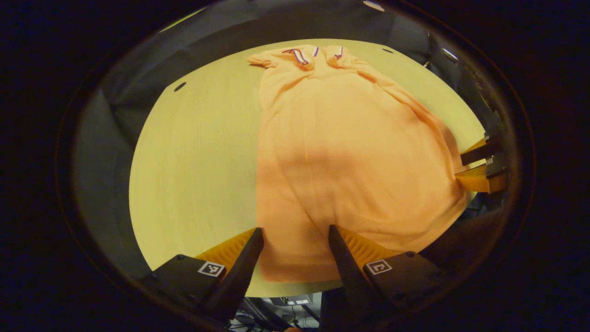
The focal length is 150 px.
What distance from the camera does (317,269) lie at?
0.416 ft

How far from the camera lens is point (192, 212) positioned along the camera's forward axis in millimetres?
155

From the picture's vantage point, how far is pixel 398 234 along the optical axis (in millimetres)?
127

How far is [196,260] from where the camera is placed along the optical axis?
0.06 meters

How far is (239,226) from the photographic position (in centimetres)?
14.6

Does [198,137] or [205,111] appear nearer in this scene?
[198,137]

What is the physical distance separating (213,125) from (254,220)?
185mm

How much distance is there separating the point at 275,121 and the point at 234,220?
0.15 metres

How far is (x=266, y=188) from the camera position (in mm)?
160

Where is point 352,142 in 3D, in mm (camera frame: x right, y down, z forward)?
(65, -40, 170)

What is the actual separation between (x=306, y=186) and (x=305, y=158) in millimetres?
37

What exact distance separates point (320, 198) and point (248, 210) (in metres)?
0.08

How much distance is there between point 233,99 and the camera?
22.5 centimetres

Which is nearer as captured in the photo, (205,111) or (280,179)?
(280,179)

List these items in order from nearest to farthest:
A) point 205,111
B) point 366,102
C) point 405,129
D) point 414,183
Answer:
point 414,183
point 405,129
point 366,102
point 205,111

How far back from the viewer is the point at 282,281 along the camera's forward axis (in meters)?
0.12

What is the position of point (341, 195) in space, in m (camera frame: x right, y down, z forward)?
(0.045, 0.030, 0.150)

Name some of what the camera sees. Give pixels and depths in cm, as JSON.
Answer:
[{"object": "orange polo shirt", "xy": [350, 147], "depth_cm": 16.7}, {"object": "pale wooden table", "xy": [193, 152], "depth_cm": 19.0}]
